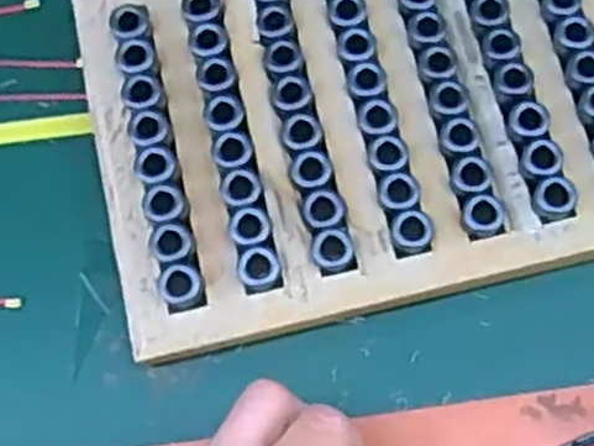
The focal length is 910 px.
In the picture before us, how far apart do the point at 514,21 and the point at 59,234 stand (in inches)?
8.81

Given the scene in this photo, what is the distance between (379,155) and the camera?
1.248 ft

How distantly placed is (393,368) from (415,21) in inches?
6.02

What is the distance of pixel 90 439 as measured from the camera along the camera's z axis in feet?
1.270

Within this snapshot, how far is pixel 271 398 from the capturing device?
32.0 cm

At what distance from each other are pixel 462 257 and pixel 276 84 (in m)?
0.110

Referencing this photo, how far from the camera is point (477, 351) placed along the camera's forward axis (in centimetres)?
38.0

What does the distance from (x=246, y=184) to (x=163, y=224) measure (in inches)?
1.46

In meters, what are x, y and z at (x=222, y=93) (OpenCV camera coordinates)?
(-0.031, -0.055, 0.397)

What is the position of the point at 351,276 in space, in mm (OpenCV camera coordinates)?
(23, 22, 372)

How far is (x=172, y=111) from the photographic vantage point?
408 mm

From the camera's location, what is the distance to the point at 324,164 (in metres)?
0.380

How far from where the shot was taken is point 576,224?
370 mm

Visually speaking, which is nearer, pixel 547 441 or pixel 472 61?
pixel 547 441

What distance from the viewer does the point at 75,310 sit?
404 mm

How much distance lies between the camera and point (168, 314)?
1.227 ft

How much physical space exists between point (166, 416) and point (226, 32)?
6.63 inches

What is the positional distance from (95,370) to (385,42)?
18.9 centimetres

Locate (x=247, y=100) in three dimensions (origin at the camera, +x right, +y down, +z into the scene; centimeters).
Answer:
(-2.0, -5.2, 39.6)
